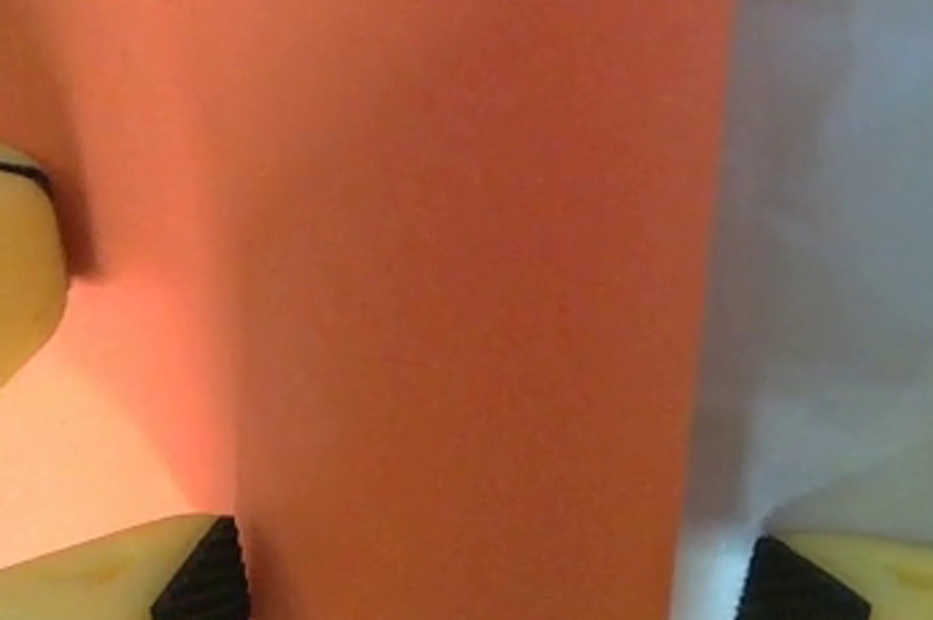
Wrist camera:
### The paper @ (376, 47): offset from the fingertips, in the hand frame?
The move is 11 mm to the left, 44 mm up and 13 mm forward.

